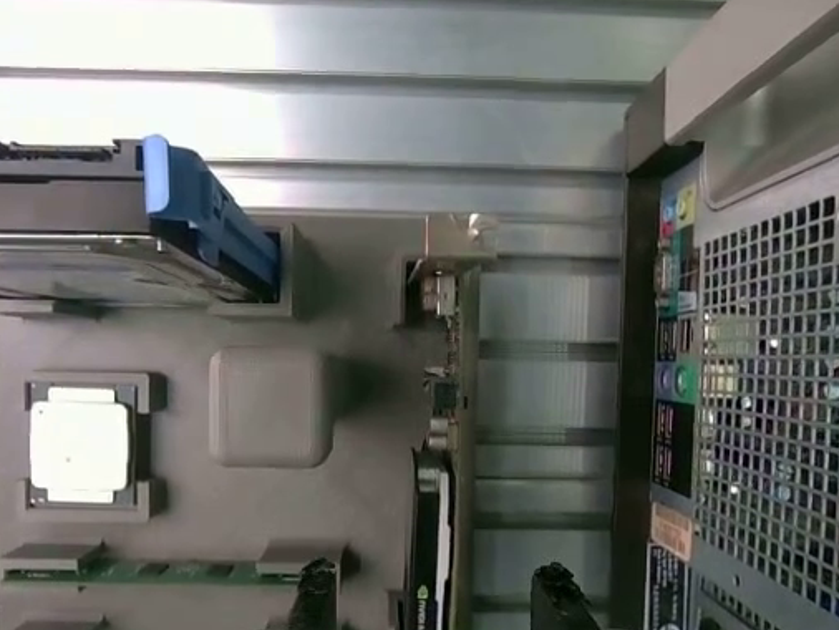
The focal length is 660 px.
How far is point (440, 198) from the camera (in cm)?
29.7
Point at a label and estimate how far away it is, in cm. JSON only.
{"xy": [667, 602], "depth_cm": 28.8}
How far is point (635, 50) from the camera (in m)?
0.29
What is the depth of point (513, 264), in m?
0.30
